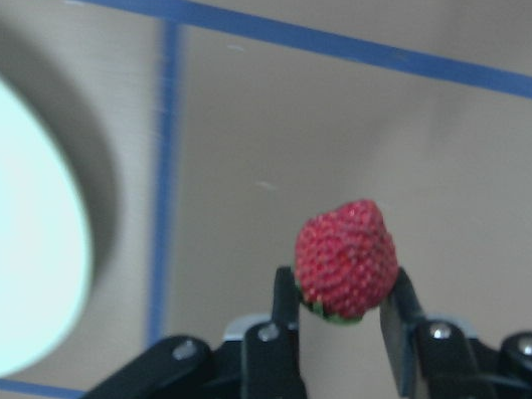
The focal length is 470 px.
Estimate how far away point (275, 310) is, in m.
0.126
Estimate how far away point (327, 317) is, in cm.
14.5
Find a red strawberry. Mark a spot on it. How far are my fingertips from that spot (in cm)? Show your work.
Where the fingertips would meet: pixel (341, 296), depth ≈ 15.9 cm
Red strawberry: pixel (345, 251), depth ≈ 14.3 cm
Forward = object depth − fingertip depth = 14.3 − 15.9 = -1.6 cm
Right of the fingertips ≈ 0.0 cm
Down from the fingertips ≈ -1.7 cm
Total distance = √(forward² + right² + down²) = √((-1.6)² + 0.0² + (-1.7)²) = 2.3 cm
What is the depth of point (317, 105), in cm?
21.5
